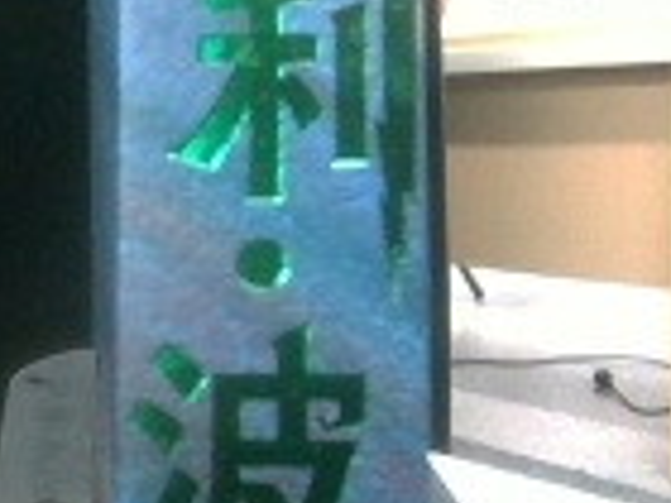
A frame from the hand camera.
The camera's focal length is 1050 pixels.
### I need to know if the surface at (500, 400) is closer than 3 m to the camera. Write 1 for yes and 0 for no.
1

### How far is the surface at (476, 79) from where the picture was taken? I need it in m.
Somewhere near 1.83 m.

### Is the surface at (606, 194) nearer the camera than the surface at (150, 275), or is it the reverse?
The surface at (150, 275) is closest.

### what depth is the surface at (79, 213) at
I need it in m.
That's 1.42 m.

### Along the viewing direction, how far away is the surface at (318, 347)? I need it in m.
Depth: 0.07 m.

